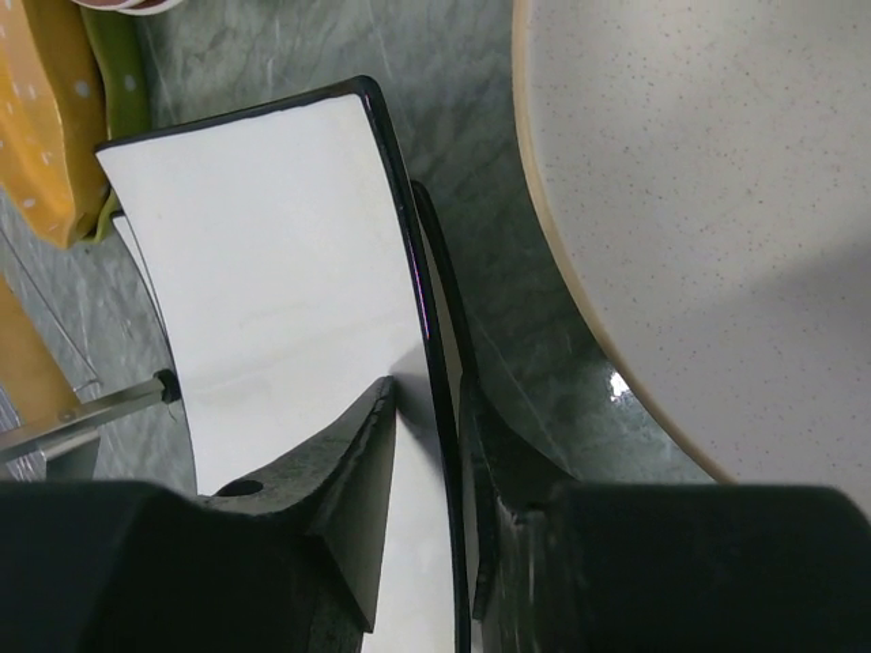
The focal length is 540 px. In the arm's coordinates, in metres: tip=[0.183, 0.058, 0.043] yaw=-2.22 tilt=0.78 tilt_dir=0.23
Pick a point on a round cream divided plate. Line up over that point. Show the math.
Round cream divided plate: at (697, 132)
Going straight down, the gripper lands at: (429, 388)
Offset right in the image: about 0.051 m
Offset up in the image: about 0.068 m
Image right, in the arm's axes = (cos(yaw), sin(yaw)) = (cos(-2.22), sin(-2.22)) = (-0.605, -0.797)
Image up, in the arm's axes = (-sin(yaw), cos(yaw)) = (0.797, -0.605)
Move = offset right * image right + offset up * image up = 0.051 * (-0.605, -0.797) + 0.068 * (0.797, -0.605) = (0.023, -0.082) m
New position = tip + move = (0.183, 0.058) + (0.023, -0.082) = (0.206, -0.024) m
Distance to move = sqrt(0.023^2 + (-0.082)^2) = 0.085 m
Lined up before the move (within 0.02 m)? 0.085 >= 0.02, so no
